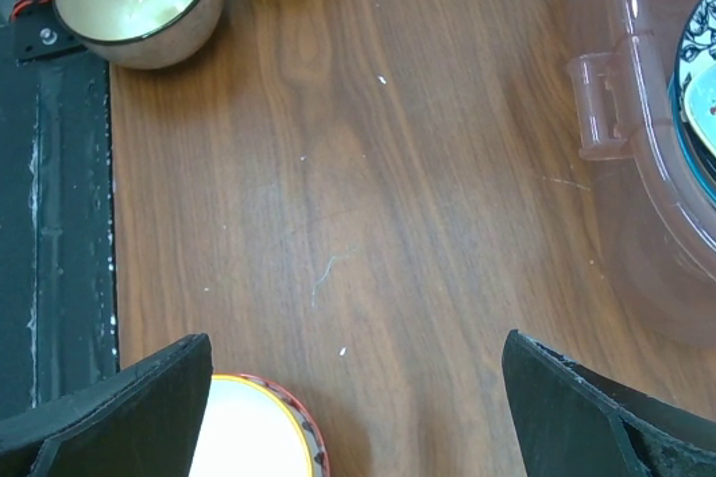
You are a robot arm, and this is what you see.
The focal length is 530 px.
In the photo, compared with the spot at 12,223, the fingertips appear lower.
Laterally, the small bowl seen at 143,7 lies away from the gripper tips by 182 millimetres to the left.
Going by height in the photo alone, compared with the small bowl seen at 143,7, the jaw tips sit lower.
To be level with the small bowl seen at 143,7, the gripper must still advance 379 millimetres.
